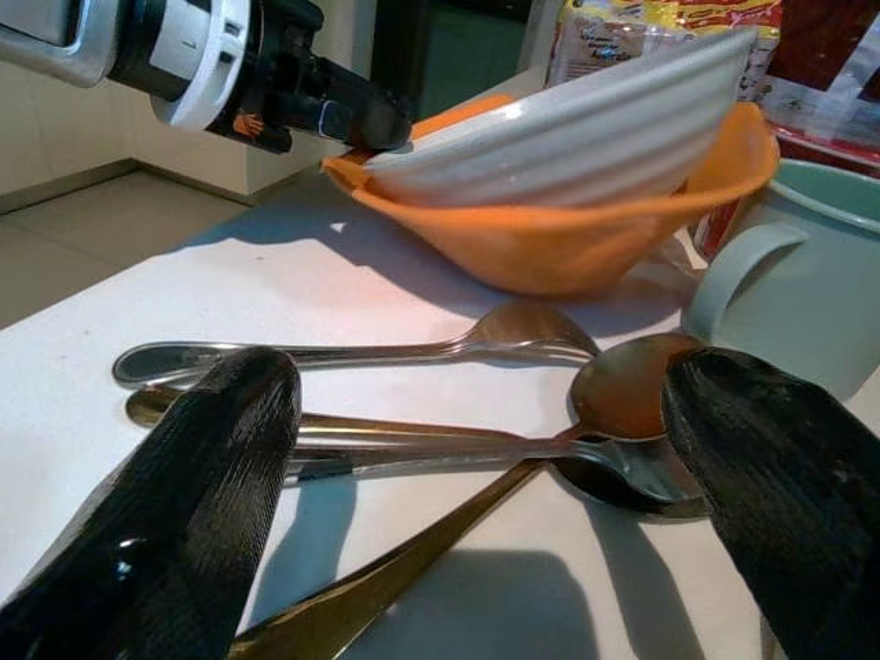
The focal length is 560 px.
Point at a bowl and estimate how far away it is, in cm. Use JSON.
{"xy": [619, 134], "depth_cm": 17.8}
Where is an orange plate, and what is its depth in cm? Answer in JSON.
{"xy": [539, 250], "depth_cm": 20.5}
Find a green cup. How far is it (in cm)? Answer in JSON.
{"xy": [789, 292], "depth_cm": 20.6}
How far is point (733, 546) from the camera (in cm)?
8.3
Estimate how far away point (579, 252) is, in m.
0.20
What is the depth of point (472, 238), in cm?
20.8
